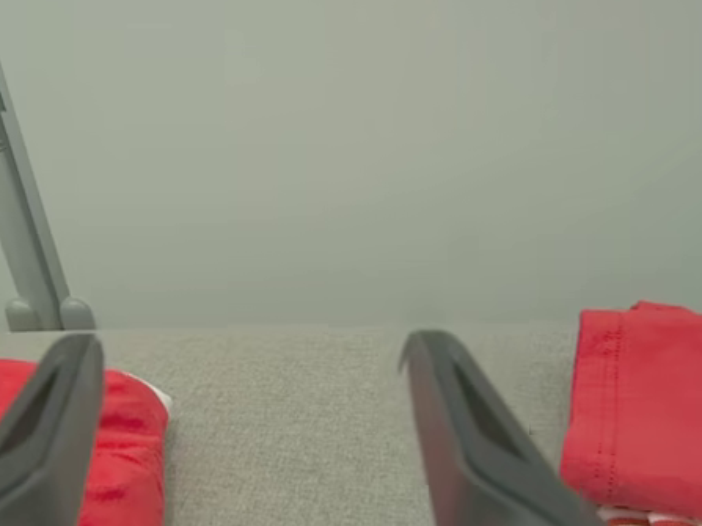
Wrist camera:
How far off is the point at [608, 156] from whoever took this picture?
0.656 m
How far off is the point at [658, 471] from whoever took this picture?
0.282 m
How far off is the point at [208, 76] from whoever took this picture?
0.701 m
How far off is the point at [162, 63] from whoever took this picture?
0.698 m
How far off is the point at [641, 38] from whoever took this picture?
0.613 m
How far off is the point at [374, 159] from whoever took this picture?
0.709 m
